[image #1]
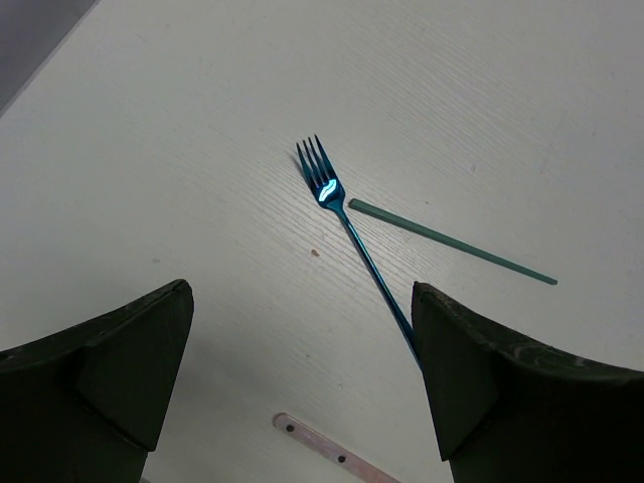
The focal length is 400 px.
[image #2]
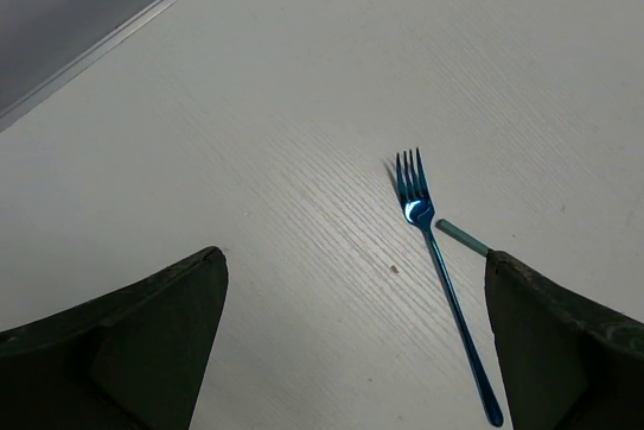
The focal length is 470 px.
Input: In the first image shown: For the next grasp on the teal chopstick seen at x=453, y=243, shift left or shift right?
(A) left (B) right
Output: B
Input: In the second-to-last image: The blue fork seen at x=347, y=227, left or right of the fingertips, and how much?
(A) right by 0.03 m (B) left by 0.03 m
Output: A
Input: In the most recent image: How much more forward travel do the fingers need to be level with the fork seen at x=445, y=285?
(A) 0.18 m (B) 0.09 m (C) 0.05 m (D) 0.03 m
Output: B
